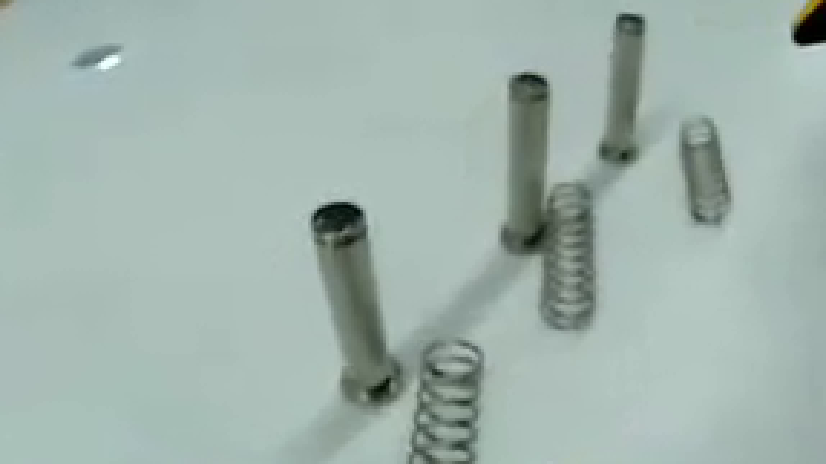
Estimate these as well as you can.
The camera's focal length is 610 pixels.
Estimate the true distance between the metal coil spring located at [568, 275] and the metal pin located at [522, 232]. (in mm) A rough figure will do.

21 mm or so.

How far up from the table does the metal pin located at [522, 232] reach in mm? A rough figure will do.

I'd say 57 mm.

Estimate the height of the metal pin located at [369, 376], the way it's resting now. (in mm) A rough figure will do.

It stands 57 mm high.

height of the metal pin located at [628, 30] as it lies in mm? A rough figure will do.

I'd say 56 mm.

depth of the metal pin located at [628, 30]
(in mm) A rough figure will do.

Roughly 199 mm from the viewpoint.

